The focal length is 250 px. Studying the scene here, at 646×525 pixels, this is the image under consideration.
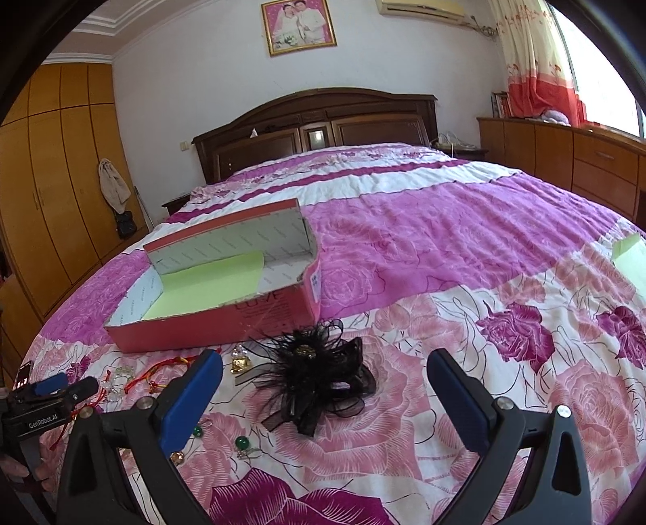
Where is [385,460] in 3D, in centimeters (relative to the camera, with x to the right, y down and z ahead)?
(3.5, 10.2, 11.1)

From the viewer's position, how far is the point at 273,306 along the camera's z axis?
0.205 m

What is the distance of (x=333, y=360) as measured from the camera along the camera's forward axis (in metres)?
0.149

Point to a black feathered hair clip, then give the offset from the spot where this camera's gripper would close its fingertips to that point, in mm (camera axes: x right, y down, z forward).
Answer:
(315, 384), offset (-6, 28, 16)

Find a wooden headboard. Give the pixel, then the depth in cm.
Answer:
(315,125), 162.9 cm

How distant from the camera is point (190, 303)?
1.000 feet

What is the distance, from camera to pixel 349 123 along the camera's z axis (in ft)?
5.267

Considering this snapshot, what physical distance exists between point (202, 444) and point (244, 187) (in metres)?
1.337

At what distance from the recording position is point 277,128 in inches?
65.83

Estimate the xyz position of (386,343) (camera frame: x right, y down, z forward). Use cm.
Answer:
(5.0, 5.0, 18.9)

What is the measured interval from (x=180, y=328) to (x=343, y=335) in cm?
15.6

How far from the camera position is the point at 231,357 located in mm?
209

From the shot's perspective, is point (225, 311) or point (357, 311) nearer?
point (225, 311)

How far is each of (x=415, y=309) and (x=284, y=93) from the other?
2053 mm

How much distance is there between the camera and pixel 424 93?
150.4 cm

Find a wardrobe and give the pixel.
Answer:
[53, 170]

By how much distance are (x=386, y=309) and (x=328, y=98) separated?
6.431 ft

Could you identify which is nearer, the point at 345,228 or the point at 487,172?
the point at 345,228

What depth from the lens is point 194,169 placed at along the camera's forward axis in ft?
6.036

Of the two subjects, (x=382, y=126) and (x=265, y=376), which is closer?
(x=265, y=376)
